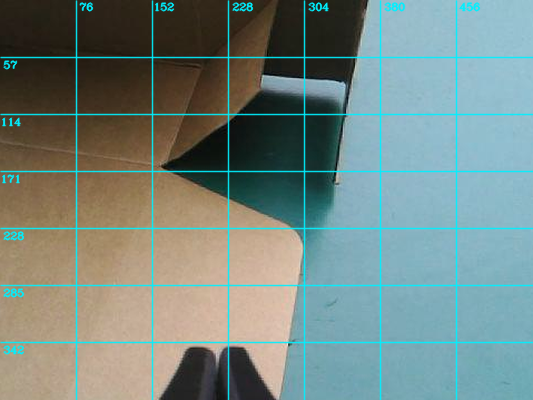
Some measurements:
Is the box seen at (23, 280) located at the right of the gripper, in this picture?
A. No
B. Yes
A.

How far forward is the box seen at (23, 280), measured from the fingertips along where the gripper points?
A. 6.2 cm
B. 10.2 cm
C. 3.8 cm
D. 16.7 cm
D.

